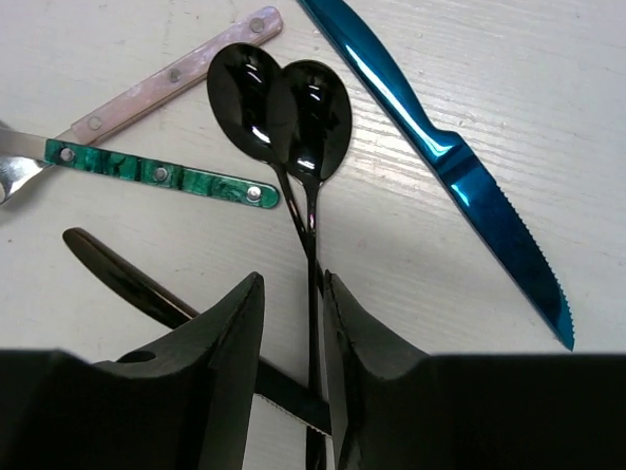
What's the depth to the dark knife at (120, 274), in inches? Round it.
It's about 8 in away.
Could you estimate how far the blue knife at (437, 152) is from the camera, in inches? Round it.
About 8 in from the camera.
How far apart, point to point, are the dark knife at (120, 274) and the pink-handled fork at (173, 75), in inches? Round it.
4 in
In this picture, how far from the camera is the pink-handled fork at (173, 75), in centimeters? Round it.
20 cm or so.
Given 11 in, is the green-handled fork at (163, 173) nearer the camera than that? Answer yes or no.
yes
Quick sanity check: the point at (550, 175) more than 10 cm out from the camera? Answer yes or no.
yes
